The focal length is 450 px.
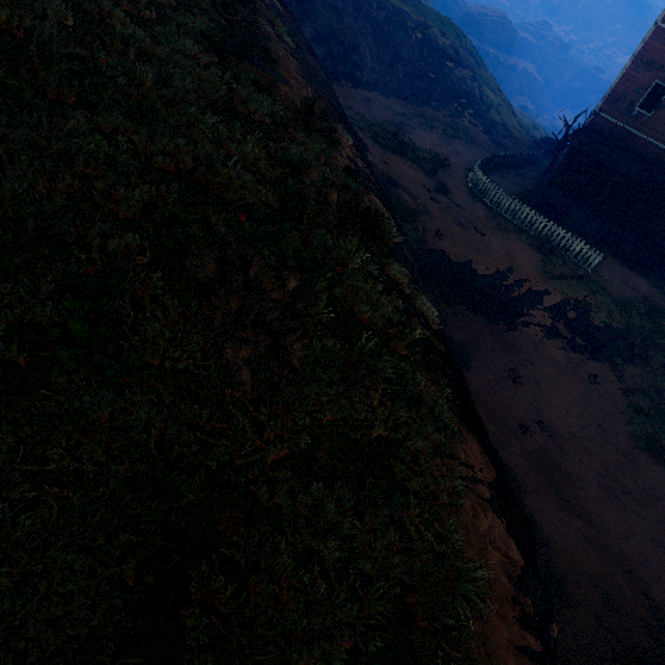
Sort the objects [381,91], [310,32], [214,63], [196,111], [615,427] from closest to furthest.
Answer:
[196,111] → [214,63] → [615,427] → [310,32] → [381,91]

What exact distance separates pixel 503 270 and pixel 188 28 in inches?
567

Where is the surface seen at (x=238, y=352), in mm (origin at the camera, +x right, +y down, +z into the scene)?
(-726, 158, 3494)

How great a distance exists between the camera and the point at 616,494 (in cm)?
1294

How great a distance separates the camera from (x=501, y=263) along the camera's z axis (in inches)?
739

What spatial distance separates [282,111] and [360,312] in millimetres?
5241

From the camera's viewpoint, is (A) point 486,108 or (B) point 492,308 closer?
(B) point 492,308

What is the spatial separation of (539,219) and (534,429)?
12200 mm

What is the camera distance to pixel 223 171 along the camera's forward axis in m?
5.10

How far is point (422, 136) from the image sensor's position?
96.4 ft

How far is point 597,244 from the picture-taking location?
943 inches

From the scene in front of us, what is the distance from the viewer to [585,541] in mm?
11160

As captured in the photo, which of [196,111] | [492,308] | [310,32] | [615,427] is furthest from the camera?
[310,32]

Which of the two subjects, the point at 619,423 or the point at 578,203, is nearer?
the point at 619,423

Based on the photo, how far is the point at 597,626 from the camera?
31.0 feet

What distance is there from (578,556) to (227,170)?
38.4 ft

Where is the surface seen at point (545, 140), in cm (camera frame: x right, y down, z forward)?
(1941, -1737, 4132)

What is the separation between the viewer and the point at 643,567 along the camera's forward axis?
36.7 feet

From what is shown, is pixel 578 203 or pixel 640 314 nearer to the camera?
pixel 640 314

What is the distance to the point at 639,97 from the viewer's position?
22645mm

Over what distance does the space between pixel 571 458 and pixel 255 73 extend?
13.4 meters

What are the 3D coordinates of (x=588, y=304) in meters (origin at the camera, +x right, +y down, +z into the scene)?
(10.98, -1.17, 19.09)

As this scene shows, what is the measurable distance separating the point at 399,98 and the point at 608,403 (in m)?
27.6
